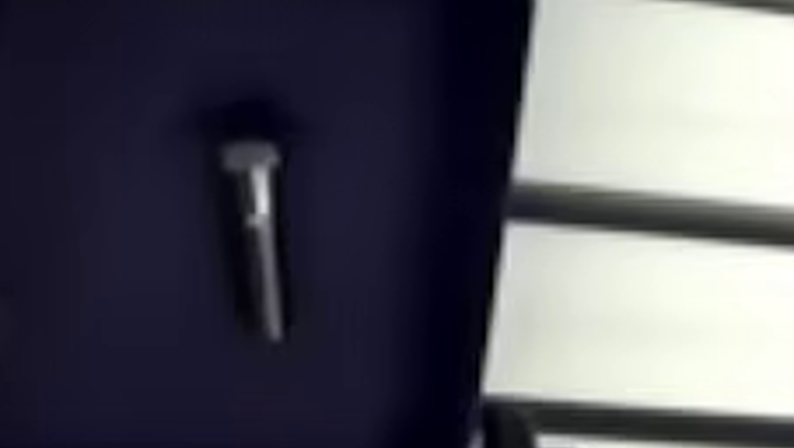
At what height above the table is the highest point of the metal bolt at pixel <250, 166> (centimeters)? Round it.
2 centimeters
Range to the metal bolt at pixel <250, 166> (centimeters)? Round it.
24 centimeters
